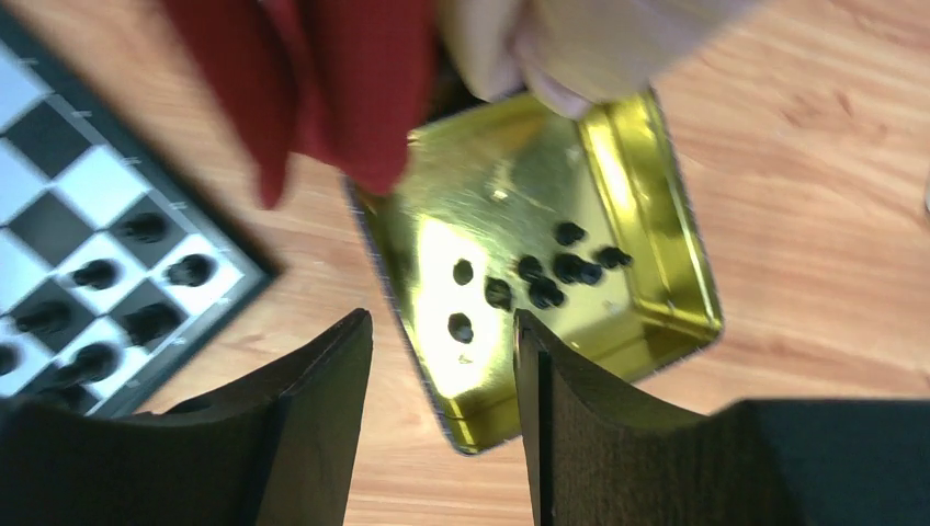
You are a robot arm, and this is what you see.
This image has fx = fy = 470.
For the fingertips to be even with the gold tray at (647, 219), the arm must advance 13.8 cm.
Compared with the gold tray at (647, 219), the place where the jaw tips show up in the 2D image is lower.
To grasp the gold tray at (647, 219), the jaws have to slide right.
